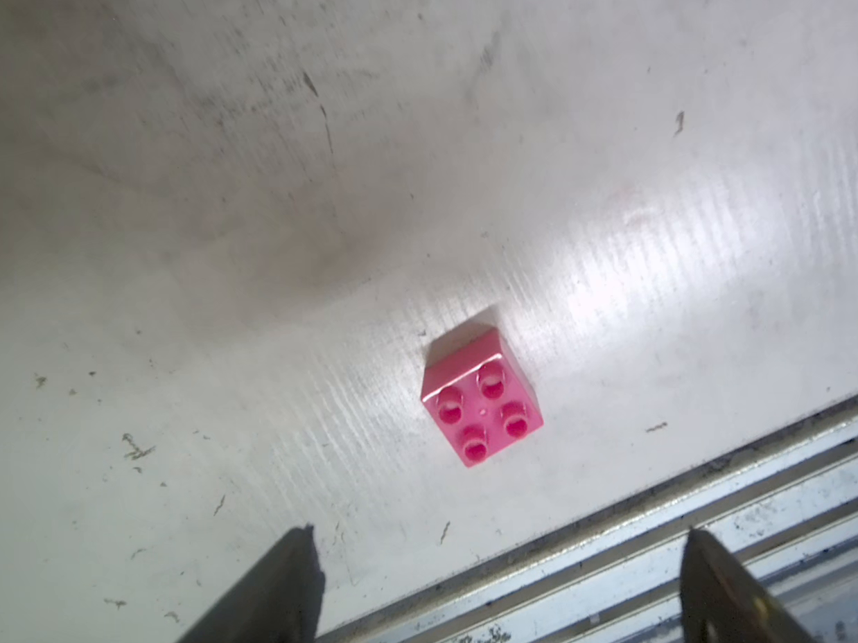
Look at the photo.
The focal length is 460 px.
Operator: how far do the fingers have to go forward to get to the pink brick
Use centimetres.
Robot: 6.1
